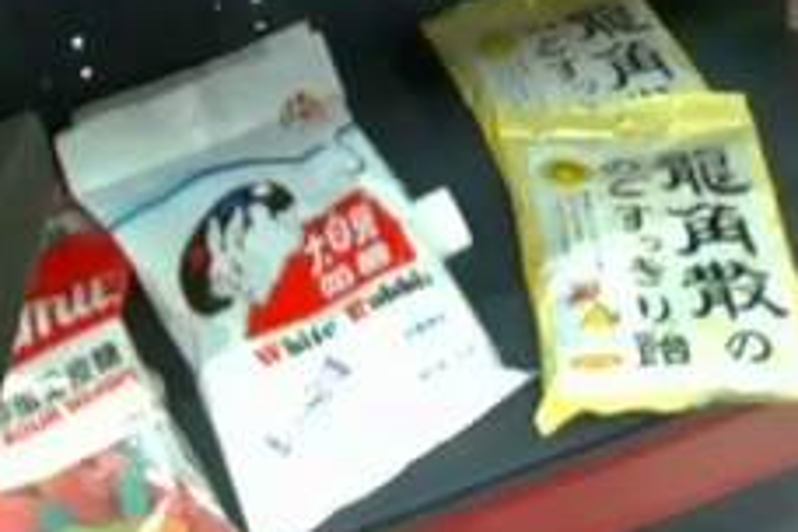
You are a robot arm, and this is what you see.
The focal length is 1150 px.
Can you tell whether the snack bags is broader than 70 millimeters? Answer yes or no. Yes
